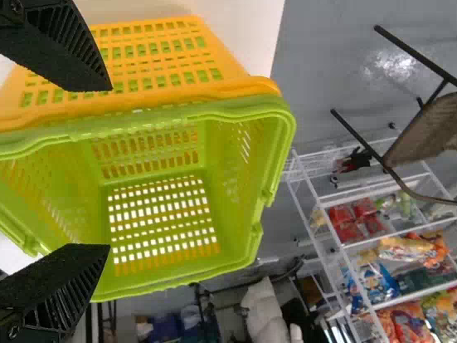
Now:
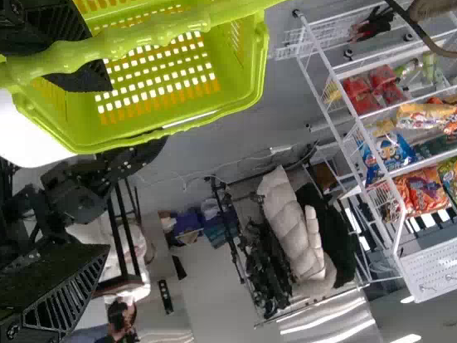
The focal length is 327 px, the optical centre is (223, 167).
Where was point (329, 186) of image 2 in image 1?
[316, 303]
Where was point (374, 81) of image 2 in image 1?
[357, 212]
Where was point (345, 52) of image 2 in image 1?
[331, 179]
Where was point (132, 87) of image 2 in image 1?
[145, 243]
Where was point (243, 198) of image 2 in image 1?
[226, 308]
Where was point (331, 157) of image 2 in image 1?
[318, 271]
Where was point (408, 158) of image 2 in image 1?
[391, 289]
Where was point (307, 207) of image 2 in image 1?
[292, 325]
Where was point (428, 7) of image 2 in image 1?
[400, 158]
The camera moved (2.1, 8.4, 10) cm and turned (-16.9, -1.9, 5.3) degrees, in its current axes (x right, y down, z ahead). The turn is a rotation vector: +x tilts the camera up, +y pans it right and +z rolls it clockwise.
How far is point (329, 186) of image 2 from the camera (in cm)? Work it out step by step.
In image 1: (316, 303)
Lens distortion: small
Corrected for the turn = (316, 303) rotated by (16.9, 1.9, -5.3) degrees = (328, 192)
Parallax in y = 192 - 186 = 6 px, too small to triangulate
Depth ≈ 383.7 cm
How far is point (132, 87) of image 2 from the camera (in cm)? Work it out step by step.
In image 1: (145, 243)
Lens distortion: small
Corrected for the turn = (145, 243) rotated by (16.9, 1.9, -5.3) degrees = (161, 151)
Parallax in y = 151 - 87 = 64 px
Pixels from centre = 151 - 167 = -16 px
Depth = (focal length · move down - pixels from centre · move ahead) / parallax = (327 · 8.4 - (-16) · 10) / 64 = (2746.8 - (-160)) / 64 = 2906.8 / 64 = 45.4 cm
